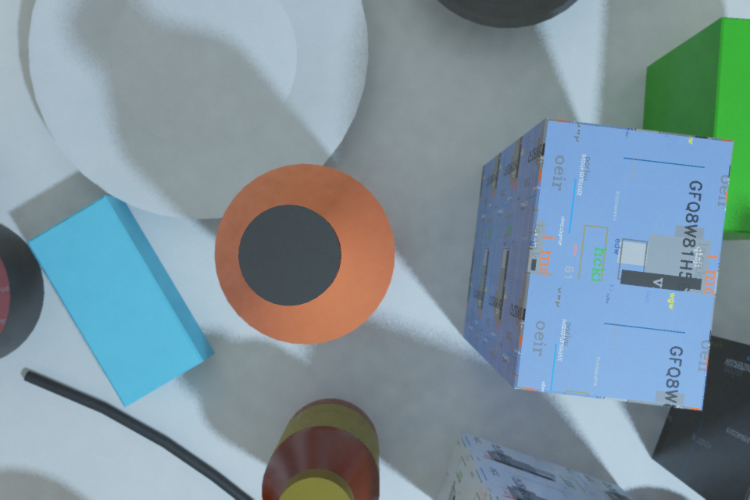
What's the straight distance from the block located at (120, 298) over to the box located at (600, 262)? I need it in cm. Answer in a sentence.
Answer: The straight-line distance between the block located at (120, 298) and the box located at (600, 262) is 23.1 cm.
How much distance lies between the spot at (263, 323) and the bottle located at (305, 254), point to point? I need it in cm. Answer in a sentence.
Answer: The estimated distance from the bottle located at (305, 254) to the spot at (263, 323) is 5.5 cm.
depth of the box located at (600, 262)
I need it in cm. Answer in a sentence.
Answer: The camera is separated from the box located at (600, 262) by 26.7 cm.
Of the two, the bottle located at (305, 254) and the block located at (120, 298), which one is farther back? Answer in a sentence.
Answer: Of the bottle located at (305, 254) and the block located at (120, 298), the camera is farther from the block.
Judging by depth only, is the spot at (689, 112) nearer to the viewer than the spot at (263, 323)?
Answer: Nope
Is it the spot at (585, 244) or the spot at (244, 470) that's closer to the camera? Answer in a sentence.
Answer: From the camera's viewpoint, the closer of the spot at (585, 244) and the spot at (244, 470) is the spot at (585, 244).
